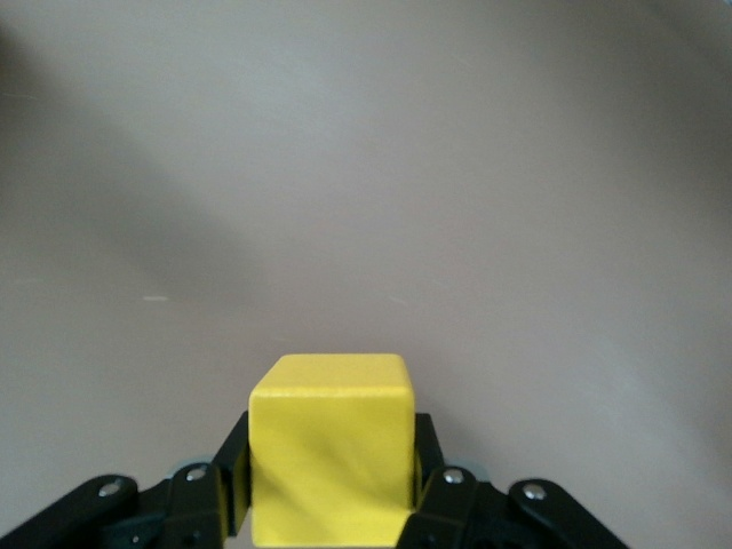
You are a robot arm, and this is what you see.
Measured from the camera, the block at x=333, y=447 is 137 millimeters away.
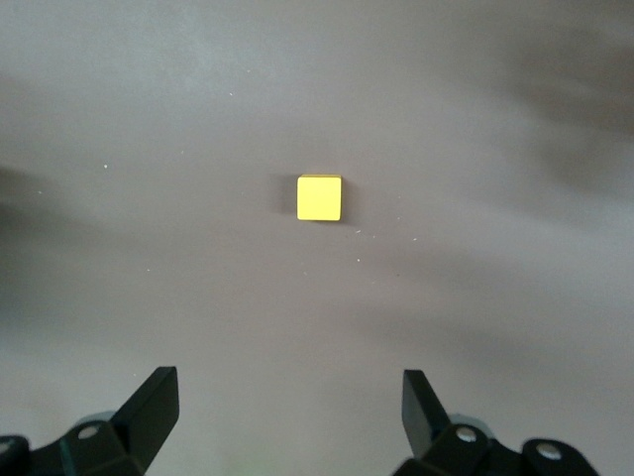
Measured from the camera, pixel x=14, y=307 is 560 millimeters away.
